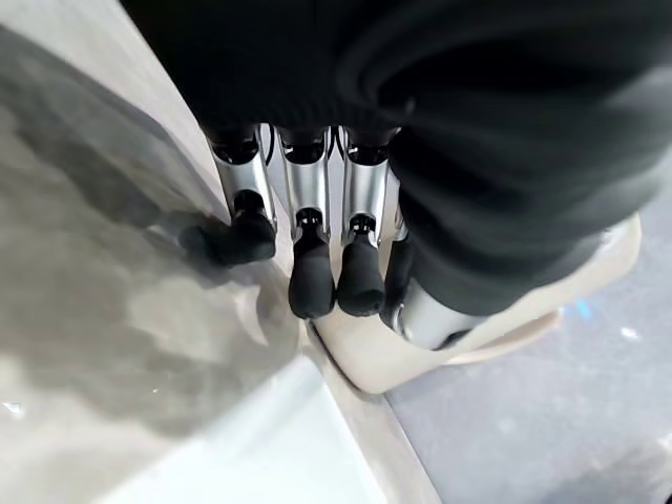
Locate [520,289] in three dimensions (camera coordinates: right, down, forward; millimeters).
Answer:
(36, 3, 66)

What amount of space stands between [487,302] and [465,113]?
0.138 ft

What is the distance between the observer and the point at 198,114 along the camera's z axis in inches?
2.87

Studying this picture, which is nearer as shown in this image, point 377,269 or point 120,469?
point 120,469

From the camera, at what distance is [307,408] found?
3.71 inches

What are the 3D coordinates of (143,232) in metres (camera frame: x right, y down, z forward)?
(-0.042, -0.009, 0.069)

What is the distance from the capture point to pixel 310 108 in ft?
0.211

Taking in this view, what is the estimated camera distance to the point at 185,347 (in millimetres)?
63

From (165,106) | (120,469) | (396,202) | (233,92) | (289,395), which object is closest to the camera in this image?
(120,469)

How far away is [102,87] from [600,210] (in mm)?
114

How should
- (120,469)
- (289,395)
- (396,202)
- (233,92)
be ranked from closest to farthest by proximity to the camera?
(120,469) < (233,92) < (289,395) < (396,202)

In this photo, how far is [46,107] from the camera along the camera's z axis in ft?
0.202

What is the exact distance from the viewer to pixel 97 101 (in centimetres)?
7.9

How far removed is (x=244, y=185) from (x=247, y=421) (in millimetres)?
72

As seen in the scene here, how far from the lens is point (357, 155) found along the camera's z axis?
0.360 feet

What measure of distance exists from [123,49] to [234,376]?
0.118 metres

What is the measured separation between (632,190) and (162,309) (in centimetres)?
8.1

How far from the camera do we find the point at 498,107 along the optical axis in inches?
1.71

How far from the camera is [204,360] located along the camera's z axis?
66 millimetres

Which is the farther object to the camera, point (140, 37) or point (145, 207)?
point (140, 37)

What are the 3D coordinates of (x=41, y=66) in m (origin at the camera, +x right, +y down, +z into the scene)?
(-0.063, -0.043, 0.066)

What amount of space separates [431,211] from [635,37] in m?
0.035

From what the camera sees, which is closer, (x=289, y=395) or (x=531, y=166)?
(x=531, y=166)
